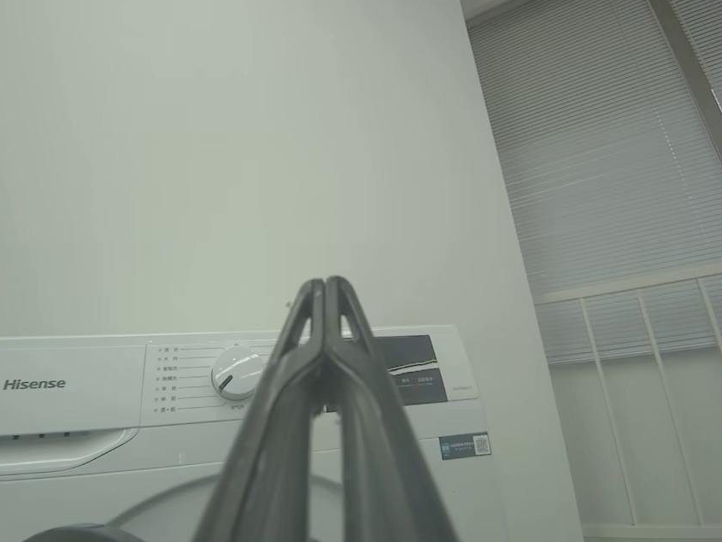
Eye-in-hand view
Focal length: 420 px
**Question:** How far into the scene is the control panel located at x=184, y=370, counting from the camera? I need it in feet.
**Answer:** 1.5 feet.

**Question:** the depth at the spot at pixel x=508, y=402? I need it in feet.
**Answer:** 3.9 feet.

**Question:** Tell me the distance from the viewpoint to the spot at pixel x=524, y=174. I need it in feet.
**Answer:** 6.4 feet.

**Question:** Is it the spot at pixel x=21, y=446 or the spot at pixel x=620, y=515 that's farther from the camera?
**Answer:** The spot at pixel x=620, y=515.

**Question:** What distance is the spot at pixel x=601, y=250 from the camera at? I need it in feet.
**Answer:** 6.5 feet.

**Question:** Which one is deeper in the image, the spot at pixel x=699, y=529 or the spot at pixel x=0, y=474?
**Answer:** The spot at pixel x=699, y=529.

